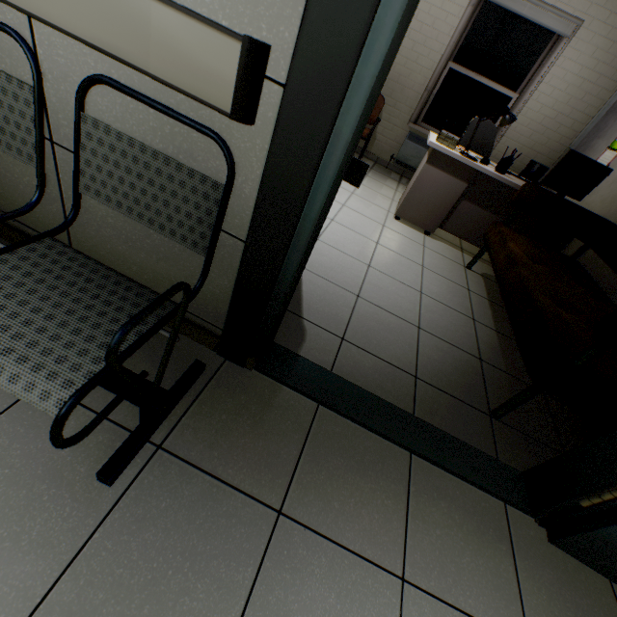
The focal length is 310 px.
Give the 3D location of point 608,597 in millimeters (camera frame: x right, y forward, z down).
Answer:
(1290, 1325, 1240)

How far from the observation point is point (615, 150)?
3.39 m

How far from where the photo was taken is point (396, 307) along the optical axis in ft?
7.73

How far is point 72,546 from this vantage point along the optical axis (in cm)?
88

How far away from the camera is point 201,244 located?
3.39 ft

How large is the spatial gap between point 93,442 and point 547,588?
186cm

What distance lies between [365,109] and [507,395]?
2045 millimetres

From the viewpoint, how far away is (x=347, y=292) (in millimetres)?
2262

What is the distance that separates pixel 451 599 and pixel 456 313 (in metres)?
1.94

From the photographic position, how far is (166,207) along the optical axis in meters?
1.01

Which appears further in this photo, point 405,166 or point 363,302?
point 405,166

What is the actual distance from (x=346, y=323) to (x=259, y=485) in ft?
3.64

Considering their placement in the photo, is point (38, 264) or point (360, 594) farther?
point (360, 594)

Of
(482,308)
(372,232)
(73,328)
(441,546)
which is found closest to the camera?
(73,328)

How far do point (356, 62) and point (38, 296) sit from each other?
104 cm

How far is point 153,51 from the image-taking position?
31.9 inches

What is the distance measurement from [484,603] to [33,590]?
146cm

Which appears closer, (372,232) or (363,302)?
(363,302)

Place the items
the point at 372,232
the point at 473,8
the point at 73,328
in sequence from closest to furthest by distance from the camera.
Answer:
the point at 73,328, the point at 372,232, the point at 473,8

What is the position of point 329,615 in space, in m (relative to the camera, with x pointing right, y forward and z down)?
(0.07, 0.97, 0.96)

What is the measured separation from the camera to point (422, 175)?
333cm

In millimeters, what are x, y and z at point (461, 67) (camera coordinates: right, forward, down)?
(2215, 4473, -3501)

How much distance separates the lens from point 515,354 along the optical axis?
2.47 m
